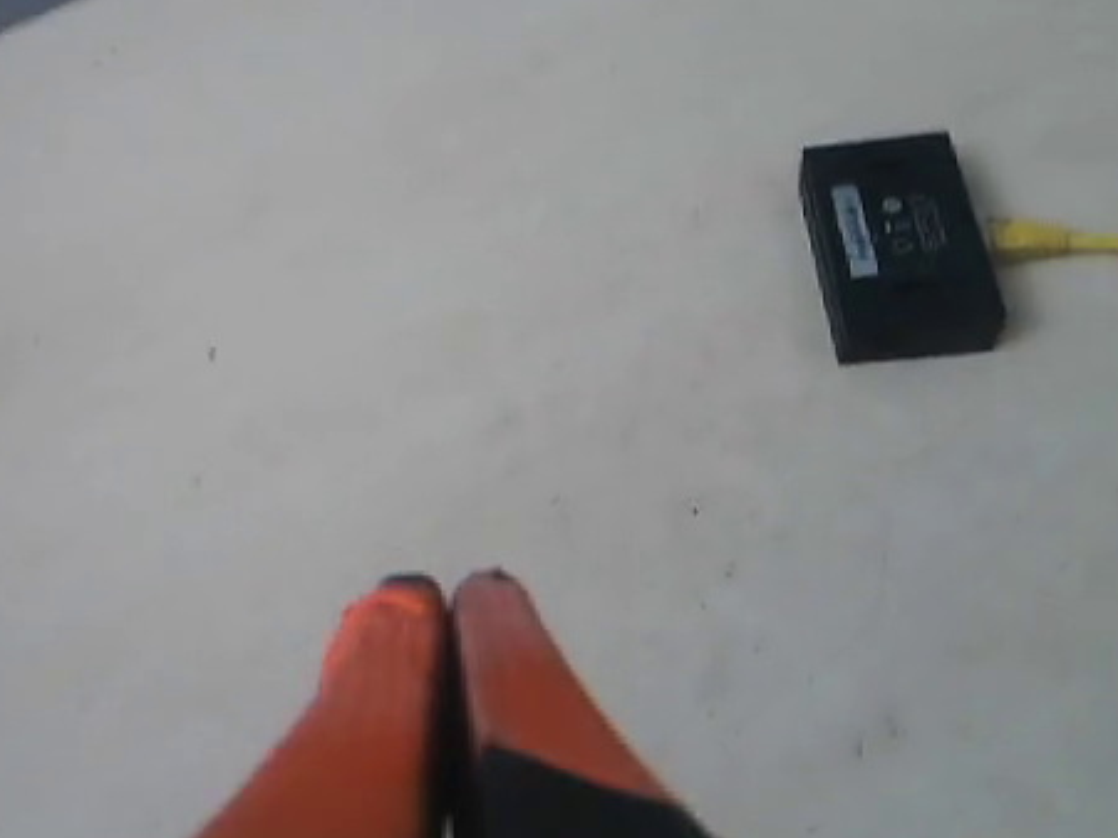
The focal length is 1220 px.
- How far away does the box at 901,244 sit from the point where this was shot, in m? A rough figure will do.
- Estimated at 0.43 m.
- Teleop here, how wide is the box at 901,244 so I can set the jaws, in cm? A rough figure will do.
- Roughly 6 cm.
